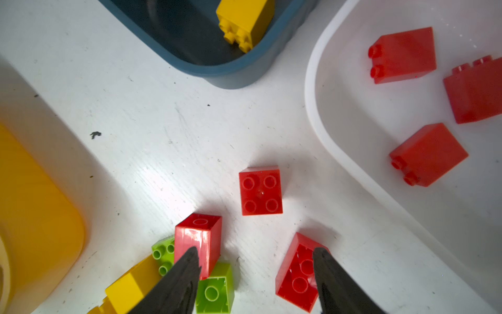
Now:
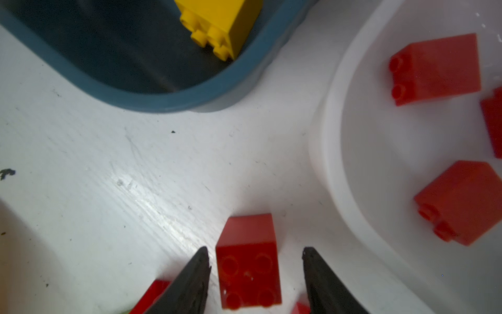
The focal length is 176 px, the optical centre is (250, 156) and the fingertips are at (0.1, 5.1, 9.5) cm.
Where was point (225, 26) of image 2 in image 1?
[248, 27]
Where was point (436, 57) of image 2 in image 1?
[402, 45]
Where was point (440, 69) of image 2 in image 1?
[405, 54]
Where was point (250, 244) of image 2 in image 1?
[262, 170]
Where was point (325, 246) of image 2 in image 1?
[319, 190]
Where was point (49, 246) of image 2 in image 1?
[120, 186]
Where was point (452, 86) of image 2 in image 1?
[414, 67]
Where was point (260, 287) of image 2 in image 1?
[267, 198]
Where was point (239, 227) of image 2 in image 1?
[254, 168]
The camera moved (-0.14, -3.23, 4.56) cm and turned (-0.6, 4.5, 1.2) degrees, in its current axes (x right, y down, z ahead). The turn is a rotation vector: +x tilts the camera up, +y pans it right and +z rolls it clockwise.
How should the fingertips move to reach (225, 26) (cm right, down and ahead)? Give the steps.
Match in image 1: (248, 27)
Lens distortion: small
With the camera's turn undone = (248, 27) rotated by (0.6, -4.5, -1.2) degrees = (231, 24)
Parallax in x = 231 − 225 = 6 px, too small to triangulate
Depth by eye ≈ 9.3 cm
Right of the camera ≈ -1.4 cm
Down from the camera ≈ -6.4 cm
Offset = (right, down, depth) − fingertips = (-1.4, -6.4, 9.3) − (0.1, 5.1, 9.5) = (-1.5, -11.5, -0.2) cm
Is that point where the fingertips would close? no
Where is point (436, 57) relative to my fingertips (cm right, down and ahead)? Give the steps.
Match in image 1: (402, 45)
Lens distortion: small
With the camera's turn undone = (402, 45) rotated by (0.6, -4.5, -1.2) degrees = (378, 46)
Parallax in x = 378 − 436 = -58 px
Pixels from centre = 378 − 250 = 128 px
Depth = (focal length × move right − pixels from centre × move ahead) / parallax = (176 × (-0.14) − 128 × 4.56) / (-58) = (-24.64 − 583.68) / (-58) = -608.32 / (-58) = 10.5 cm
Right of the camera ≈ 11.1 cm
Down from the camera ≈ -5.5 cm
Offset = (right, down, depth) − fingertips = (11.1, -5.5, 10.5) − (0.1, 5.1, 9.5) = (11.0, -10.6, 1.0) cm
Is that point where the fingertips would close? no
